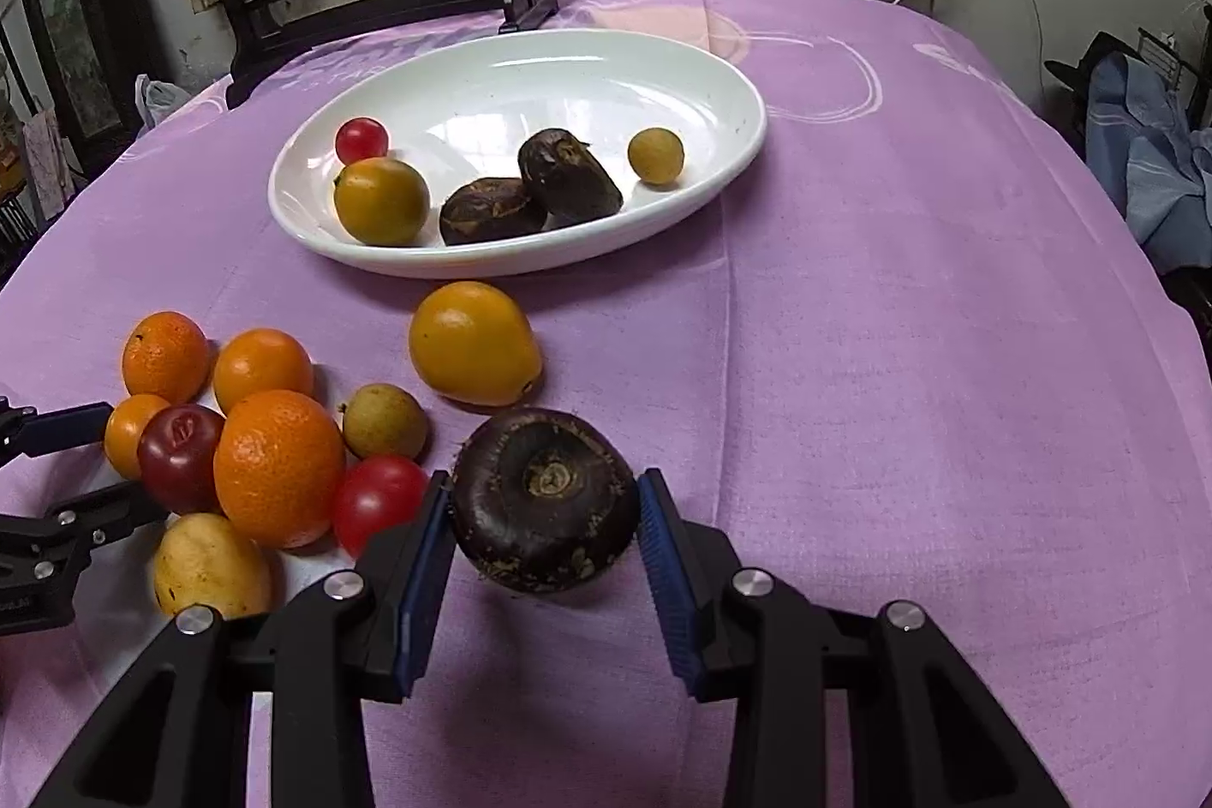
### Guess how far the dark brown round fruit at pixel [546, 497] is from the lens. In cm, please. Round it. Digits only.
11

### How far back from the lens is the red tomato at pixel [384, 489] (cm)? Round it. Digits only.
13

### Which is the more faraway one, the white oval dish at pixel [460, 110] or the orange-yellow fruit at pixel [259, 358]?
white oval dish

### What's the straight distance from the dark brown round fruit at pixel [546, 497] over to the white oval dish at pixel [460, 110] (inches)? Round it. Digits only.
11

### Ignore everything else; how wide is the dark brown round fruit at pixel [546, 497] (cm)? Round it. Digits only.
4

